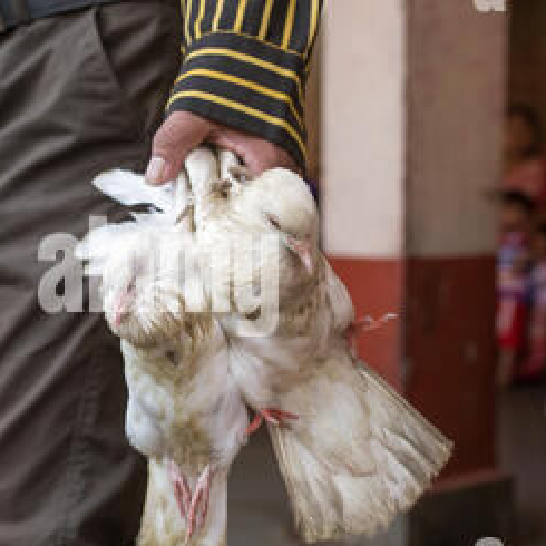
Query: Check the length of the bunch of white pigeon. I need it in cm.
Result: 32 centimetres
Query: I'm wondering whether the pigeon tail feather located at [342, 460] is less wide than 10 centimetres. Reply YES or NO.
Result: NO
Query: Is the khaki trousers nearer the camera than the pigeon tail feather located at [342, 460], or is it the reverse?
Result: the pigeon tail feather
